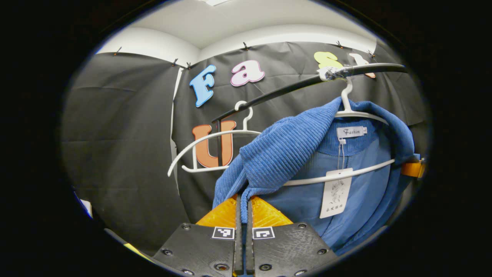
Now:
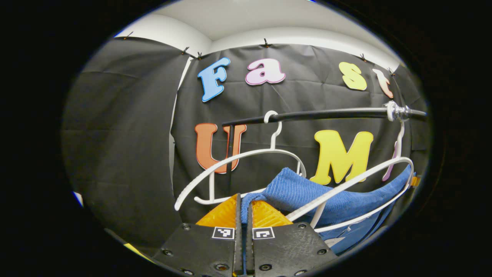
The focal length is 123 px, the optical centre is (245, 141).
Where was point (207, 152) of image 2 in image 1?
[205, 151]
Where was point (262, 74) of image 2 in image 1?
[244, 75]
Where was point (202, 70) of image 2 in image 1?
[193, 78]
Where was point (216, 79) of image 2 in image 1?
[206, 85]
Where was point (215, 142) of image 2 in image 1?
[211, 140]
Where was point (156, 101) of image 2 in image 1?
[155, 110]
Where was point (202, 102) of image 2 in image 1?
[196, 107]
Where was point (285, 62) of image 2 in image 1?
[264, 61]
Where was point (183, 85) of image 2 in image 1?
[178, 95]
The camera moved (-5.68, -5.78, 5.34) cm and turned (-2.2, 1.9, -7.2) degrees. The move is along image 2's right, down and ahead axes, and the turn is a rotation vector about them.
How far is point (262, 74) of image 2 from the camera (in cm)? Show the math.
In image 1: (244, 75)
Lens distortion: too large to triangulate
Depth ≈ 54.9 cm
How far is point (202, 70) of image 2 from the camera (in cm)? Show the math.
In image 1: (193, 78)
Lens distortion: too large to triangulate
Depth ≈ 63.4 cm
